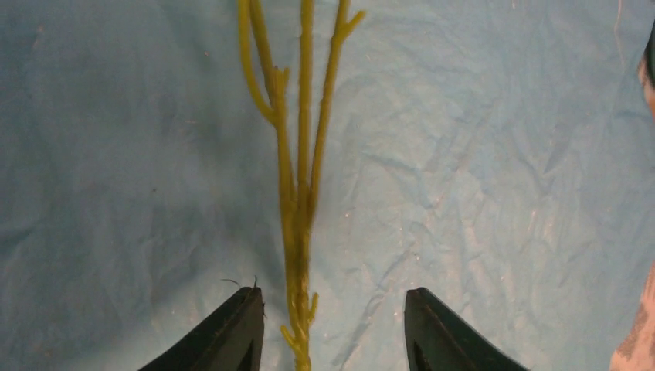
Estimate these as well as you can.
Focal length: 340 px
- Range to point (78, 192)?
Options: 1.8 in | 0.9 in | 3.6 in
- 3.6 in
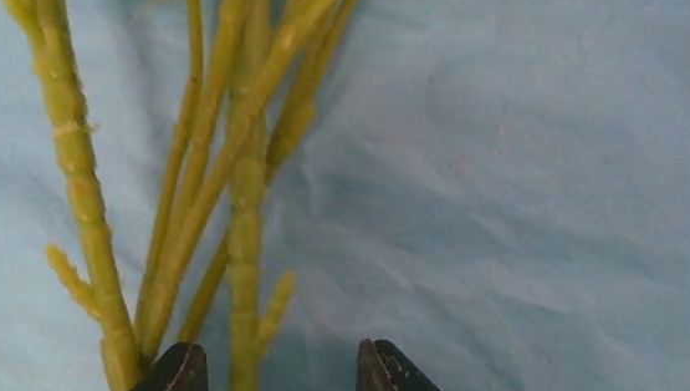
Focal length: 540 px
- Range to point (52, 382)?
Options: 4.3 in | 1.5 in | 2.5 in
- 4.3 in
